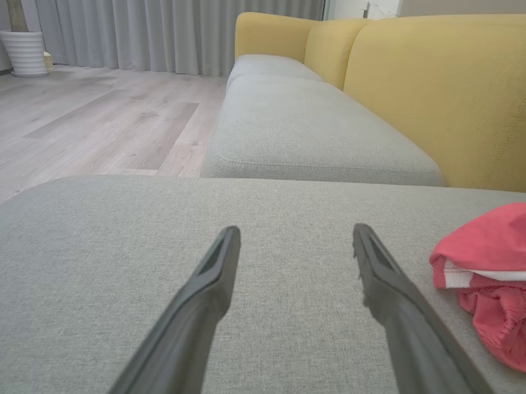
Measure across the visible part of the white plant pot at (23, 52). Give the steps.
True span ≈ 28.9 cm
Edges: (8, 55), (43, 50)
Span in pixels = √((43 - 8)² + (55 - 50)²) = 35 px
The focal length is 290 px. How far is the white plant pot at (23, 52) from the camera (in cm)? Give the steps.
Depth = focal length · true span / span in pixels = 290 · 28.9 / 35 = 239.5 cm
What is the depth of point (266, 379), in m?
0.18
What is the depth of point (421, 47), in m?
0.86
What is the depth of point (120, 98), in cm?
213.6
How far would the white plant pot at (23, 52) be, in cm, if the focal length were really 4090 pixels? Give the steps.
Depth = focal length · true span / span in pixels = 4090 · 28.9 / 35 = 3377.2 cm
